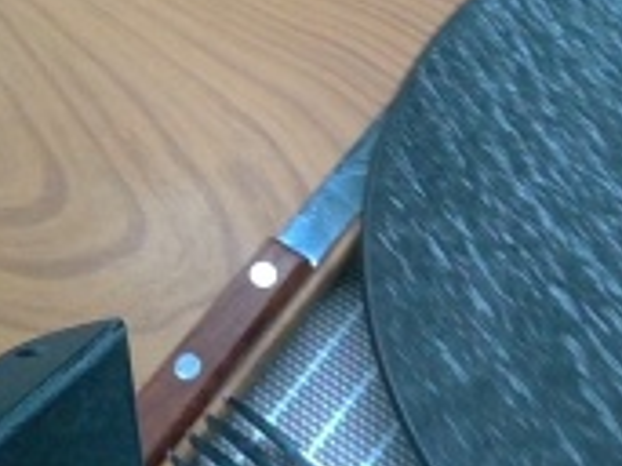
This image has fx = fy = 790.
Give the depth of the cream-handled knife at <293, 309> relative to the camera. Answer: Cream-handled knife not found
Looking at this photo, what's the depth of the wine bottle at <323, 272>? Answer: Not in view
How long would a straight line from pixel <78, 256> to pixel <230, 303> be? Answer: Roughly 51 millimetres
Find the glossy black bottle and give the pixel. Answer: Not in frame
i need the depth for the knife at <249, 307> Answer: Roughly 188 millimetres
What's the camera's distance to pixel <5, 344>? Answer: Roughly 209 millimetres
